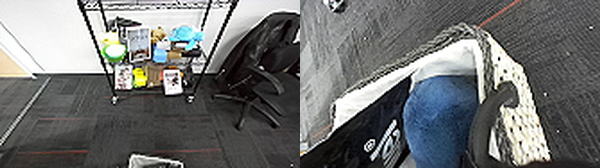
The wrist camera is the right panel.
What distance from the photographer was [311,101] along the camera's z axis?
113.2 cm

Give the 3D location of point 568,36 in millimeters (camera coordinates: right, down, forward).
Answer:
(248, -98, 312)

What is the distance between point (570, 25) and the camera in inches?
12.20

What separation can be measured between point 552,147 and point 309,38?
1.51m

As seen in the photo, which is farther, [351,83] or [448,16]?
[351,83]

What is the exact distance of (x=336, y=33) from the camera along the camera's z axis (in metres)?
0.86

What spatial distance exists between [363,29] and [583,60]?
0.80m

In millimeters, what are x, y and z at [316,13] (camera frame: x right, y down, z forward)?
(-851, -476, 1021)

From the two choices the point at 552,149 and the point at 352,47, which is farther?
the point at 352,47

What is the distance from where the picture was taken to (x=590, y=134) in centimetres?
30.0

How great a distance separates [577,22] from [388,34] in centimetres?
58.5

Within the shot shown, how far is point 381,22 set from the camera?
641 millimetres

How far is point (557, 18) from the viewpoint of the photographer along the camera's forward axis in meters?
0.32

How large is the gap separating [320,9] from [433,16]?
94.4 centimetres

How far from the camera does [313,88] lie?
111.3cm

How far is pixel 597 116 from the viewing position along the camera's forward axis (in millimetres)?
293

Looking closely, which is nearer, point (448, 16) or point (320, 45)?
point (448, 16)

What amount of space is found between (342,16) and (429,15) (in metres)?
0.62

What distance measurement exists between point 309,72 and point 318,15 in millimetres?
426

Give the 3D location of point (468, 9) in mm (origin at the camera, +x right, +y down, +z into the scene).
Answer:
(63, -207, 425)

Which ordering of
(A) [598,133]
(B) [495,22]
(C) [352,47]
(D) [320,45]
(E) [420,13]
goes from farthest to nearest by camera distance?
(D) [320,45] > (C) [352,47] > (E) [420,13] > (B) [495,22] > (A) [598,133]

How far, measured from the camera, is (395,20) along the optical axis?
592mm

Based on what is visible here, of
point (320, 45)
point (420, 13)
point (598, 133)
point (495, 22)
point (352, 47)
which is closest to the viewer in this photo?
point (598, 133)
